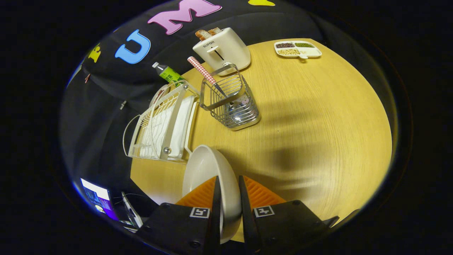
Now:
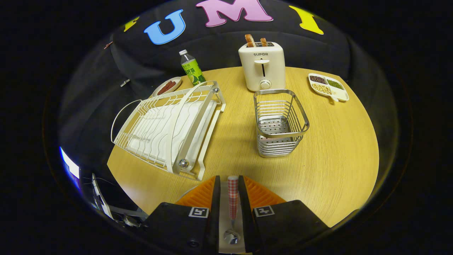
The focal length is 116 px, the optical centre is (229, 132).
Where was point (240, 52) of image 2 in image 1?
[194, 49]
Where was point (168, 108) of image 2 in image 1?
[162, 114]
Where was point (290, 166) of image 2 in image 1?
[262, 134]
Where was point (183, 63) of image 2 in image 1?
[160, 73]
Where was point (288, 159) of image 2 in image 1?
[259, 127]
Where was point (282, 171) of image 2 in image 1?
[254, 141]
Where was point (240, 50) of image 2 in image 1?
[194, 47]
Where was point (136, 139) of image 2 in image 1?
[145, 147]
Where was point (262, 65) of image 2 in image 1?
[216, 52]
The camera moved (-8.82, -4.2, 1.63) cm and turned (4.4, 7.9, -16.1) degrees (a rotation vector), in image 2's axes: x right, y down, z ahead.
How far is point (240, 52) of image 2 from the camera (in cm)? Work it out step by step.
Same point in image 1: (194, 49)
Lens distortion: too large to triangulate
Depth by eye: about 23.4 cm
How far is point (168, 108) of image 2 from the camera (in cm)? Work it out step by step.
Same point in image 1: (162, 114)
Lens distortion: too large to triangulate
Depth by eye: about 41.4 cm
